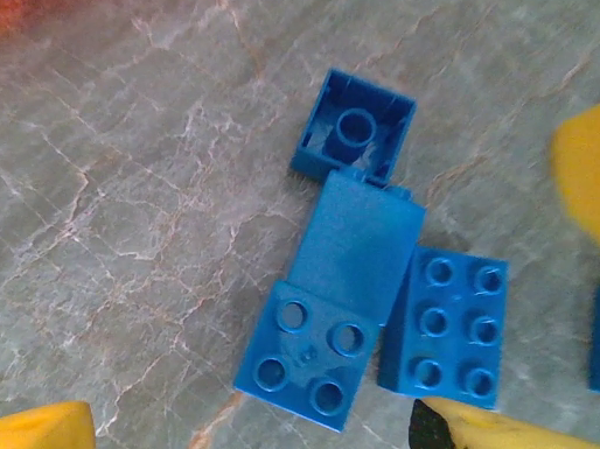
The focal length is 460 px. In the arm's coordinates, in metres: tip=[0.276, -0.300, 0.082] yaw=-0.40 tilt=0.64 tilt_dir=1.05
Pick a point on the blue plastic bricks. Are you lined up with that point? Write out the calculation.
Blue plastic bricks: at (309, 351)
Where the gripper would land, going straight down: (230, 390)
Offset right in the picture: about 0.019 m
Offset up in the picture: about 0.014 m
Picture right, in the arm's axes = (cos(yaw), sin(yaw)) = (cos(-0.40), sin(-0.40)) = (0.921, -0.389)
Picture up, in the arm's axes = (-sin(yaw), cos(yaw)) = (0.389, 0.921)
Move = offset right * picture right + offset up * picture up = 0.019 * (0.921, -0.389) + 0.014 * (0.389, 0.921) = (0.023, 0.006) m
Target = tip + move = (0.276, -0.300) + (0.023, 0.006) = (0.299, -0.294) m
Length of the move = sqrt(0.023^2 + 0.006^2) = 0.024 m
Lined up (within 0.02 m)? 0.024 >= 0.02, so no
